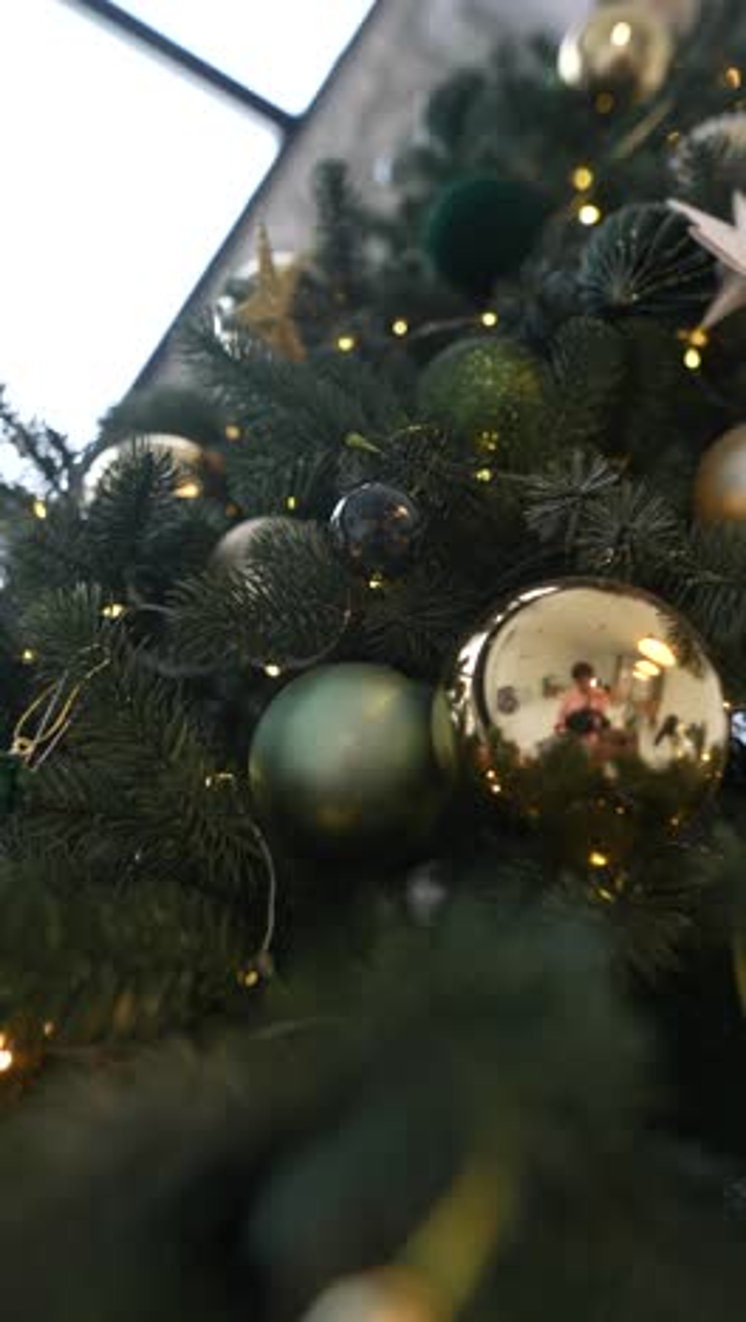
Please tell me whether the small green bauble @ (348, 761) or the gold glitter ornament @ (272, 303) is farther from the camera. The gold glitter ornament
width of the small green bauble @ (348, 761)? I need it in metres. 0.075 metres
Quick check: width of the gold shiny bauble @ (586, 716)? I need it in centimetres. 9.6 centimetres
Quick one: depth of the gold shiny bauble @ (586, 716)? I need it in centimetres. 58.4 centimetres
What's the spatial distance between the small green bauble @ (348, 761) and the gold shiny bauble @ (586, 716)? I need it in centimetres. 10.7 centimetres
